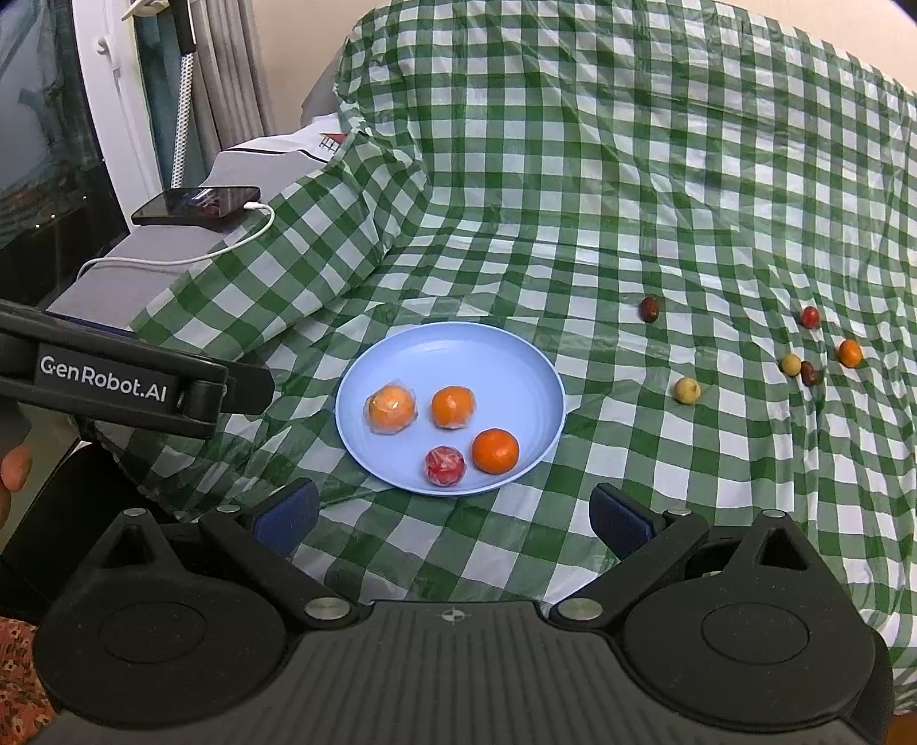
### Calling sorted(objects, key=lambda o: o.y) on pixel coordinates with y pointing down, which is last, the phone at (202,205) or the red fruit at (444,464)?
The red fruit

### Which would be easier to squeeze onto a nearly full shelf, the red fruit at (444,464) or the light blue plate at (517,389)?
The red fruit

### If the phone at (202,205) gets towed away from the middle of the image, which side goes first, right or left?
Left

